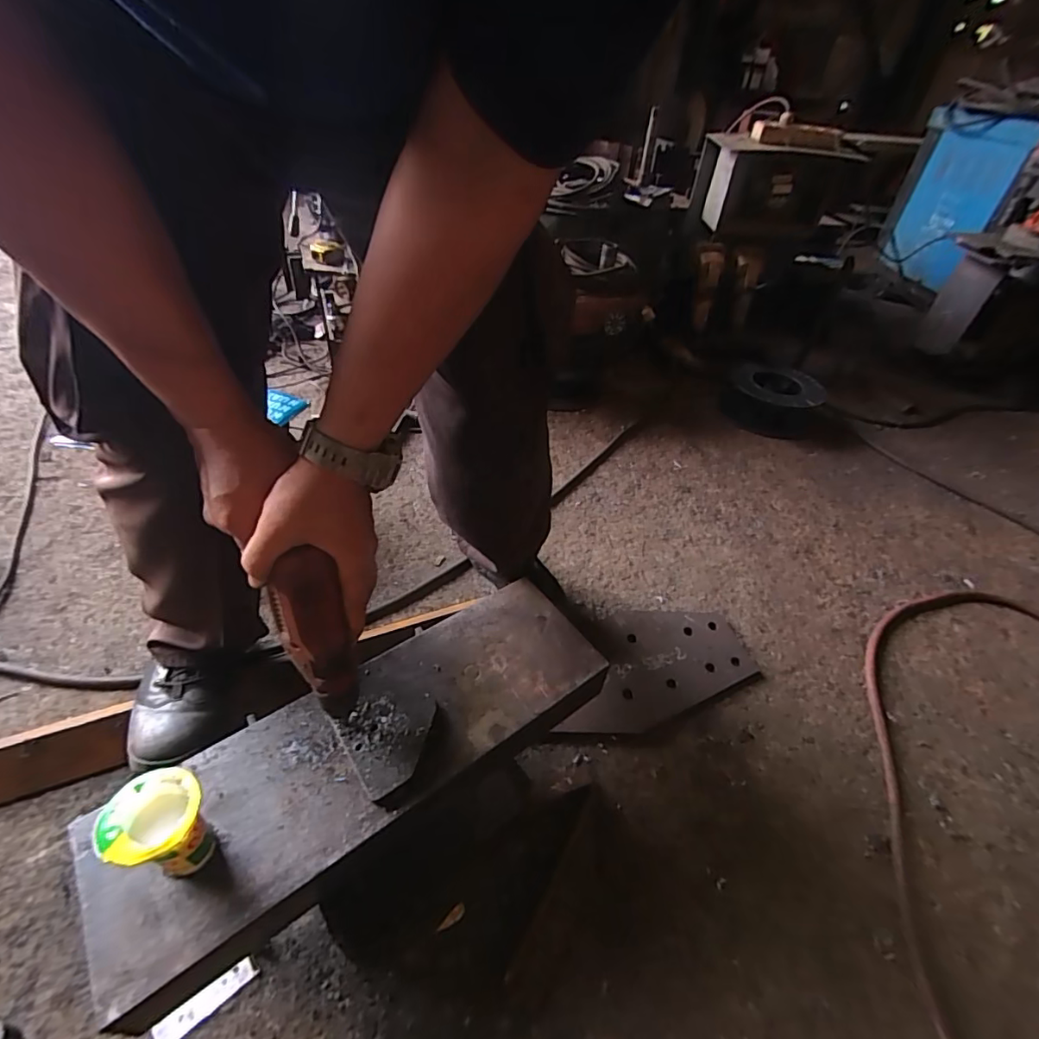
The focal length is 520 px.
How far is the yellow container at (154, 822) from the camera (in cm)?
45.2
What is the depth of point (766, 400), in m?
1.55
